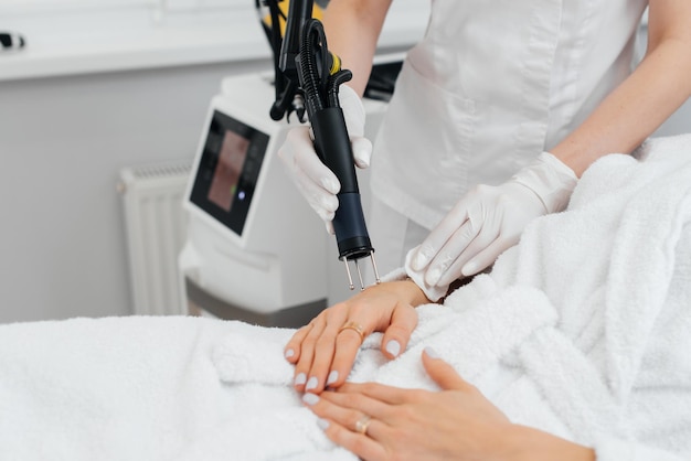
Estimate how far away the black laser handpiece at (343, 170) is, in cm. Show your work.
Endpoints: (318, 20), (376, 283)
True size ~ 31.2 cm
Size in pixels = sqrt((376 - 318)**2 + (283 - 20)**2) = 269 px
Focal length ~ 790 px
Depth = focal length * true size / size in pixels = 790 * 31.2 / 269 = 91.6 cm
